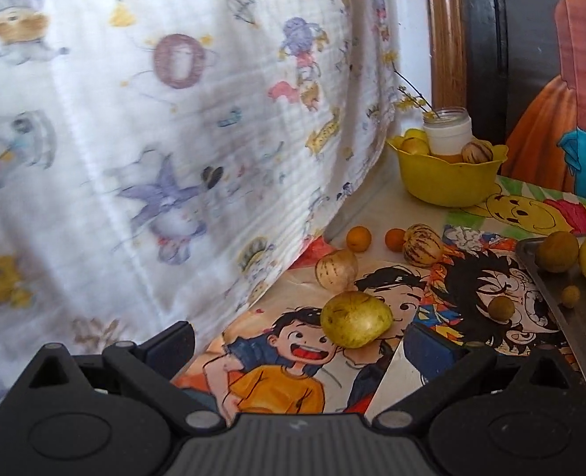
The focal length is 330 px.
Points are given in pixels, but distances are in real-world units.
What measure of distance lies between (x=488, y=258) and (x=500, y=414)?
0.399m

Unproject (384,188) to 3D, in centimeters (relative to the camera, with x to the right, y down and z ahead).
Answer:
(17.4, -9.5, 60.3)

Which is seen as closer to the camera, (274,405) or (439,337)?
(439,337)

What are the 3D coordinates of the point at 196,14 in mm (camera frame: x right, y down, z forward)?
(-59, -137, 160)

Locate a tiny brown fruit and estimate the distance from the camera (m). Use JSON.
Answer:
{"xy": [570, 295], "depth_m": 0.272}

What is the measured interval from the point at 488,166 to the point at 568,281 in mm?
210

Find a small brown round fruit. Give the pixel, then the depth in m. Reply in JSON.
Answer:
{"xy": [500, 307], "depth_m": 0.283}

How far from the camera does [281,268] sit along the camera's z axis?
317mm

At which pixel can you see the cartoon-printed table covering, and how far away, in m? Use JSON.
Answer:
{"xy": [278, 375], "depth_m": 0.268}

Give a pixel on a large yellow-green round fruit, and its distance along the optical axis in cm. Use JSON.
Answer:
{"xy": [356, 319], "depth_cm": 26.6}

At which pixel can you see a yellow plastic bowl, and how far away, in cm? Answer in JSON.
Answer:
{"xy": [447, 179], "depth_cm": 46.1}

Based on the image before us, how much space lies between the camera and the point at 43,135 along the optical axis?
0.116 meters

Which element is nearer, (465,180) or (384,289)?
(384,289)

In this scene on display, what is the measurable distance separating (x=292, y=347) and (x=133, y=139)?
0.227 meters

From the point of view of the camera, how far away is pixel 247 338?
0.305 m

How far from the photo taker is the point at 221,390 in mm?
253

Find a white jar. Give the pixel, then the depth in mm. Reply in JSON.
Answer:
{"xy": [448, 135], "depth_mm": 457}

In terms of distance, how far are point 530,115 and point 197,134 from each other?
2.845ft

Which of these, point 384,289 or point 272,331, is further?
point 384,289

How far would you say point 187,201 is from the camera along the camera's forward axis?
19.1cm

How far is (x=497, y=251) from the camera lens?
0.398 m

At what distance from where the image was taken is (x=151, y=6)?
0.137m

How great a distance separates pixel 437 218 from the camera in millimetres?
487
